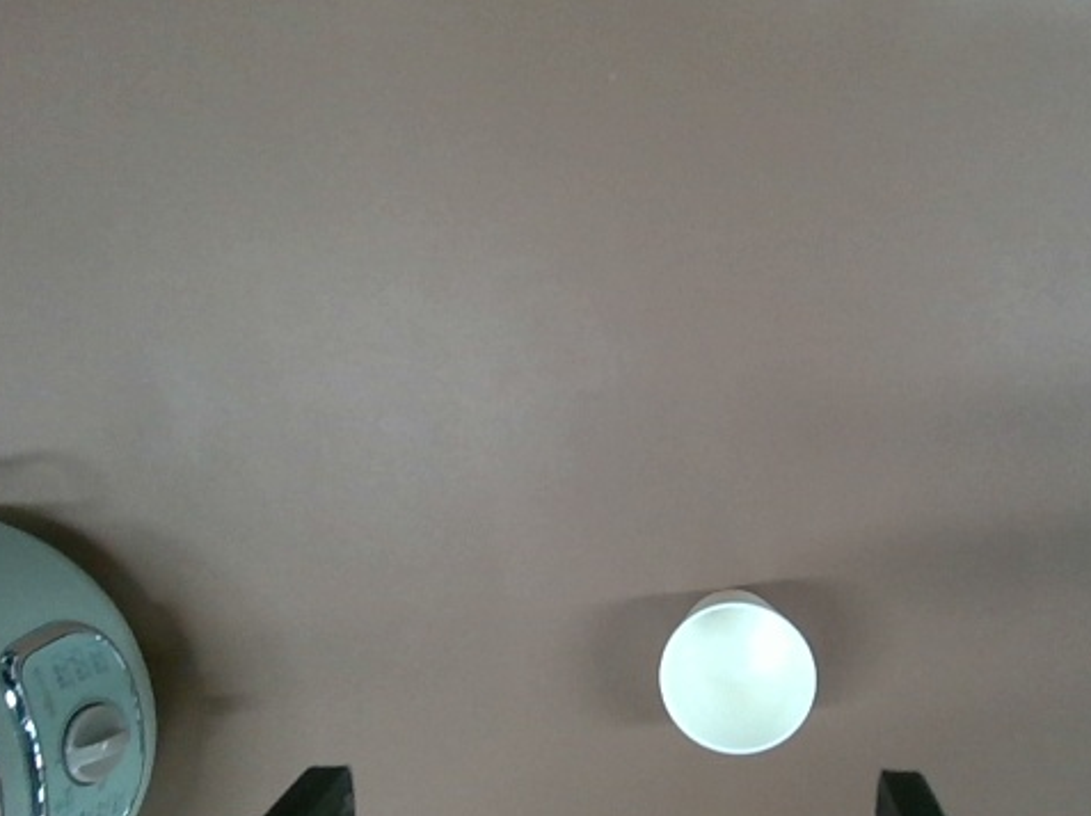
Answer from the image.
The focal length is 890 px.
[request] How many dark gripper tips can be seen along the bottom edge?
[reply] Two
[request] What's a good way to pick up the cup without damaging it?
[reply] Grip it gently by its sides so it doesn't get squashed or tipped over.
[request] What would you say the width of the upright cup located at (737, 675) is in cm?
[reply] 7.8 cm.
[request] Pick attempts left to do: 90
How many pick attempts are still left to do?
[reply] There are 90 pick attempts left to do.
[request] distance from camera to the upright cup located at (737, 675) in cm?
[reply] 44.9 cm.
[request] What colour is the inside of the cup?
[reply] White
